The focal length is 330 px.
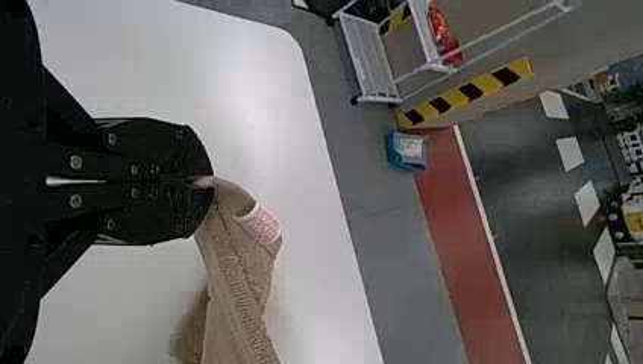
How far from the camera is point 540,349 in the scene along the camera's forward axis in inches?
112.74

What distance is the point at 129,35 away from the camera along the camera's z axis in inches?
13.97

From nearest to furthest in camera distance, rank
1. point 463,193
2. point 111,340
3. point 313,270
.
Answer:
point 111,340 < point 313,270 < point 463,193

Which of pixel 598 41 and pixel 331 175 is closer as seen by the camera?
pixel 331 175

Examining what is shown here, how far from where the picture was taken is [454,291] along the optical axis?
2145 millimetres

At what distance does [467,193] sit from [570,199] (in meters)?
3.60

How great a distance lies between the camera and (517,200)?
3.42 meters

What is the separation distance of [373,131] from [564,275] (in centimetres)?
351.3

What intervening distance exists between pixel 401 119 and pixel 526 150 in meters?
2.84

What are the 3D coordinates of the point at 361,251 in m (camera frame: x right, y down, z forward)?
(0.201, 0.353, 1.650)

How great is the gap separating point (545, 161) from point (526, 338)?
113.06 inches

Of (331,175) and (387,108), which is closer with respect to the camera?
(331,175)

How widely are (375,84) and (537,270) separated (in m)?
2.74

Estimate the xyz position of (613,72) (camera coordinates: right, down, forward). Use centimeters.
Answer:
(985.0, -367.0, 1098.4)

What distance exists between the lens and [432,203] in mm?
2243

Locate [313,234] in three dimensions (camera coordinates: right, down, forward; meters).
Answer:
(-0.012, 0.073, 0.445)

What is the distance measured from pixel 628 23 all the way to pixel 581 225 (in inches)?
191.39

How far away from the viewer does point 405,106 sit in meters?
2.12

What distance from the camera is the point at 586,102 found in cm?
924.2

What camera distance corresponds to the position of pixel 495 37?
169.7 centimetres

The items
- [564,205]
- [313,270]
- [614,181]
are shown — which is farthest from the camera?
[614,181]

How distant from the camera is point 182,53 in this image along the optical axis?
389 mm

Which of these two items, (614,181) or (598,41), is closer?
(598,41)
